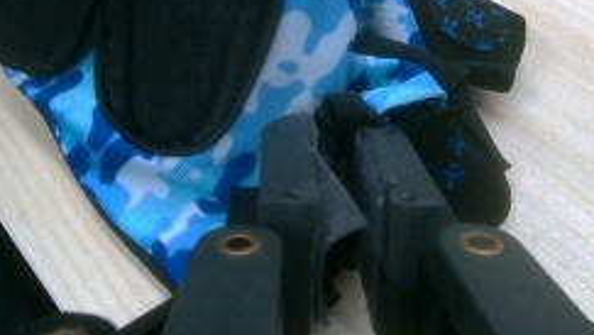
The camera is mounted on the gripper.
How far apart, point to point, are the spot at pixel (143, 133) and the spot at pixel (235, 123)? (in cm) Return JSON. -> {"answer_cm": 2.4}
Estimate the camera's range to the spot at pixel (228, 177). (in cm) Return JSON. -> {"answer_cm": 10.0}
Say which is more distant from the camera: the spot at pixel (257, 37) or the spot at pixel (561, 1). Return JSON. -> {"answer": "spot at pixel (561, 1)"}
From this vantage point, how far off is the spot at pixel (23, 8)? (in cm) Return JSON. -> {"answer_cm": 10.9}
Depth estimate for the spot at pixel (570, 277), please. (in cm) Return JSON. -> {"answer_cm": 11.2}
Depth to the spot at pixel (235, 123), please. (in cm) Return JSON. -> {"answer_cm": 10.3}
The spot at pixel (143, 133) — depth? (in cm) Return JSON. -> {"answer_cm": 11.4}
